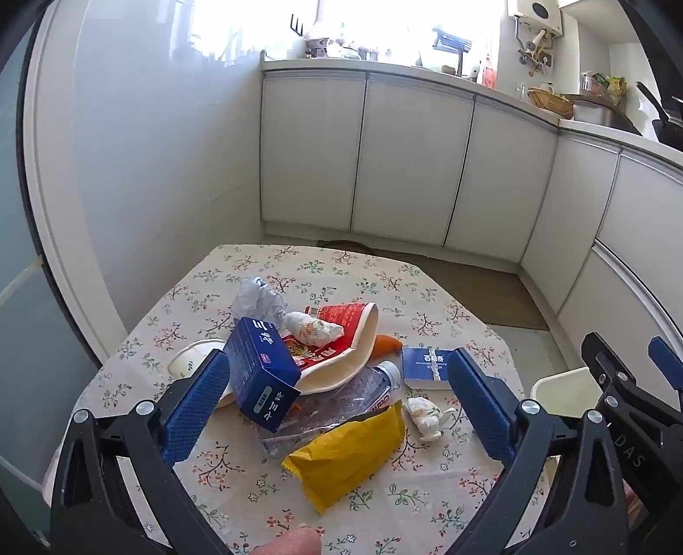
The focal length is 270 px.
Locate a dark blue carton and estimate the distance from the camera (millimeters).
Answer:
[260, 376], 210 millimeters

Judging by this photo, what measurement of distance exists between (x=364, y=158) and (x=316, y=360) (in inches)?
33.37

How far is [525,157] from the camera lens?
791 mm

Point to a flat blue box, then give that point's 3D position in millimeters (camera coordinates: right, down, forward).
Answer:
[423, 368], at (105, 116, 319)

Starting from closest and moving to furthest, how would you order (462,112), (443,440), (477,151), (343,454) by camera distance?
(343,454) < (443,440) < (462,112) < (477,151)

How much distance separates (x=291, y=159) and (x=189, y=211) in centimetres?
48.9

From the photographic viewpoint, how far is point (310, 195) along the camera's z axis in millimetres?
1038

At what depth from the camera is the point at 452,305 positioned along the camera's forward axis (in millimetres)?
475

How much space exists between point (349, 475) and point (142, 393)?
265 millimetres

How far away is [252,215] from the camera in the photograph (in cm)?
103.7

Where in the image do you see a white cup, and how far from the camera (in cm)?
[191, 359], 26.6 cm

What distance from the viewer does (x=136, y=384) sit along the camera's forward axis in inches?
9.86

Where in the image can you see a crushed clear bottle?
[345, 398]

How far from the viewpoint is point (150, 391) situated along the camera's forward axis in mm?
250

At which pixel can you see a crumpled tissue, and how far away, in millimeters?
(425, 417), 254 millimeters

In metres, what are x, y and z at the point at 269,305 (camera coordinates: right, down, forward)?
(-0.097, 0.038, 0.351)

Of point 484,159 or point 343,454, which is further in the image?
point 484,159

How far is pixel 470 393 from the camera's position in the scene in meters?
0.08

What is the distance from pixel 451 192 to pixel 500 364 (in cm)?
77.5

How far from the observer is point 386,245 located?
3.727 feet

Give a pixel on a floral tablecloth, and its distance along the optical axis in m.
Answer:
(236, 485), 0.189 m

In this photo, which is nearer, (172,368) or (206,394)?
(206,394)

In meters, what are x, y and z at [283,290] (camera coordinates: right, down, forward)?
(-0.097, 0.022, 0.441)
